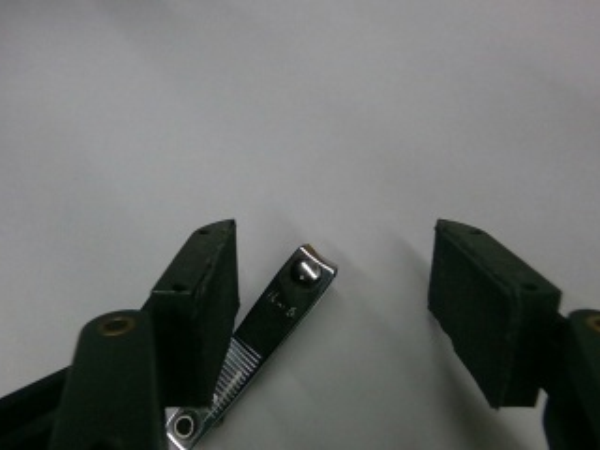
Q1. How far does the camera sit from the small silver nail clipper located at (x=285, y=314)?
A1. roughly 4.0 in

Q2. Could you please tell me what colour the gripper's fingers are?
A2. Black

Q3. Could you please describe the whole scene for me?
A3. Two dark gripper fingers reach in from the lower left and lower right over a plain, pale grey-white surface. A shiny metal nail clipper lies at an angle near the left finger, partly hidden by it. The rest of the surface looks empty.

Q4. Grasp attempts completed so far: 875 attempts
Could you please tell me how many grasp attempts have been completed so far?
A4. So far, 875 grasp attempts have been completed.

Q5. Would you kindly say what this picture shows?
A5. It shows a metal nail clipper lying on a plain pale surface between the two fingers of a gripper.

